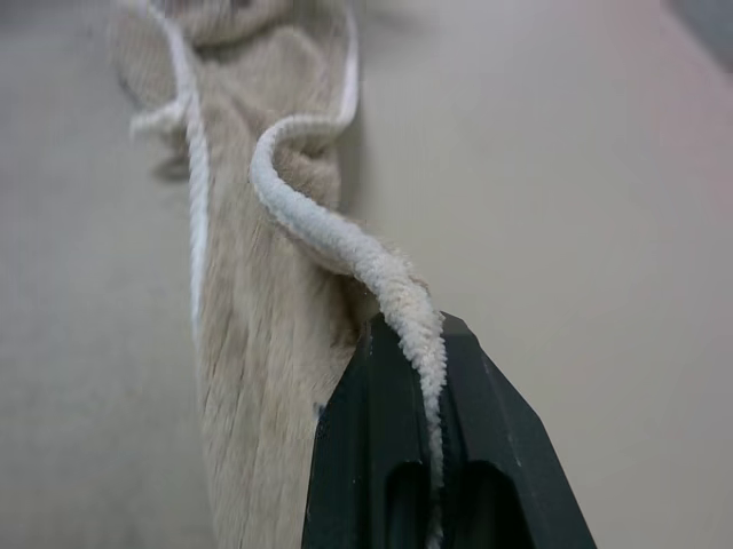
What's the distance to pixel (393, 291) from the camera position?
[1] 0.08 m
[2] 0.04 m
1
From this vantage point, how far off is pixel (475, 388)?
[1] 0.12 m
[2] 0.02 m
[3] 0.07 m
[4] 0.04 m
3
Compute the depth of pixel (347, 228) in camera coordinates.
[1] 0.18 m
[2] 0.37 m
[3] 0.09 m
3
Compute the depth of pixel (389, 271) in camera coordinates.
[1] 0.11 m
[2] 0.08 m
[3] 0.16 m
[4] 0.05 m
2
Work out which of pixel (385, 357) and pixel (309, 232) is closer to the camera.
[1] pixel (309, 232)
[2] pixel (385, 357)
2
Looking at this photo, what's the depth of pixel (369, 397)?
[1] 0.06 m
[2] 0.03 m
1
